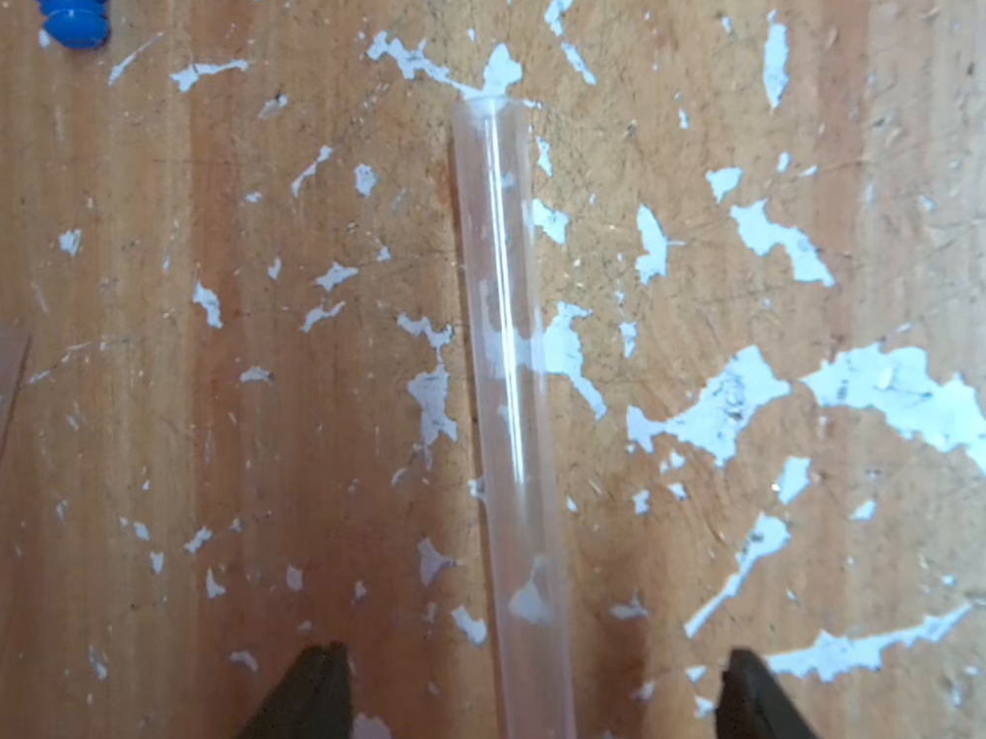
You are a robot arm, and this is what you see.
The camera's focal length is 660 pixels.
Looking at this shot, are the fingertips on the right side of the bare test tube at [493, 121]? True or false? True
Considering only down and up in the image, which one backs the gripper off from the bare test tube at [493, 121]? Down
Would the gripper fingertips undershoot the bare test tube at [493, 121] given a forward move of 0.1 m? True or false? False
